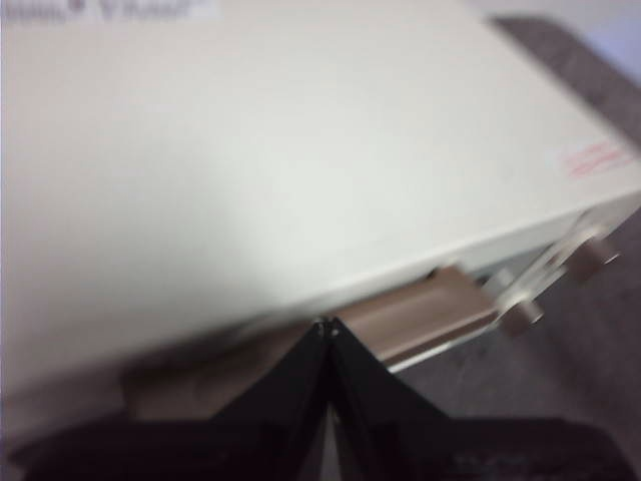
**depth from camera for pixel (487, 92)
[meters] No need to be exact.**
0.27

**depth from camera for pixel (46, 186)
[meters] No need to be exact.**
0.16

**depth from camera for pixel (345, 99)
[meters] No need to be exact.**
0.23

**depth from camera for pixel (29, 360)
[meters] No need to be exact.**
0.13

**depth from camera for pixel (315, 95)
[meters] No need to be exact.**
0.23

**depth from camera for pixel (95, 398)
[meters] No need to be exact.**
0.15

